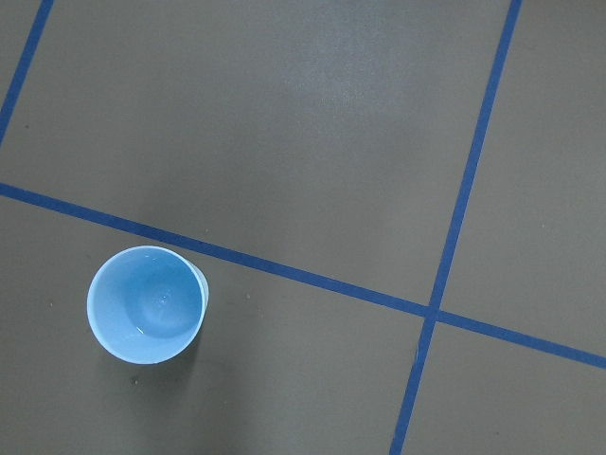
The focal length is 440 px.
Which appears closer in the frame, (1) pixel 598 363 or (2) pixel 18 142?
(2) pixel 18 142

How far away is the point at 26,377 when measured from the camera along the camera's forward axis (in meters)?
0.359

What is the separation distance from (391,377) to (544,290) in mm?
161

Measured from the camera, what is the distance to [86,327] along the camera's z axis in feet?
1.200

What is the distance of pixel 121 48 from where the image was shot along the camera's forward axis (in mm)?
383

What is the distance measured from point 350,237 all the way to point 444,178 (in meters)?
0.102

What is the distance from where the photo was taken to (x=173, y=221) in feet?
1.235

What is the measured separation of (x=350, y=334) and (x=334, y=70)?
236 millimetres

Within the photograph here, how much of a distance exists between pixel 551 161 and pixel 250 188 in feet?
0.915

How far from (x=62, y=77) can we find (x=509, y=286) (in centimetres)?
43.6

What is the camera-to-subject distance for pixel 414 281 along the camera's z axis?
0.388m

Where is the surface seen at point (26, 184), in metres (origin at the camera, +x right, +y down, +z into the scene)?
(-0.235, -0.035, 0.369)

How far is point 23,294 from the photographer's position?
1.191 feet

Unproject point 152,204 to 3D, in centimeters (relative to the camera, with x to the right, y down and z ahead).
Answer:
(-12.9, -1.9, 37.6)

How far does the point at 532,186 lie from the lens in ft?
1.320

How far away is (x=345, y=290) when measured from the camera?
383mm

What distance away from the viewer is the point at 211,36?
0.389 meters

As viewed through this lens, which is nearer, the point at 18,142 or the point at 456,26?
the point at 18,142

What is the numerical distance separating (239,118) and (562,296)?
33.4 cm

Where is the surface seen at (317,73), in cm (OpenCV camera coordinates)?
(1.3, -13.7, 39.4)

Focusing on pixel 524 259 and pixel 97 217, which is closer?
pixel 97 217
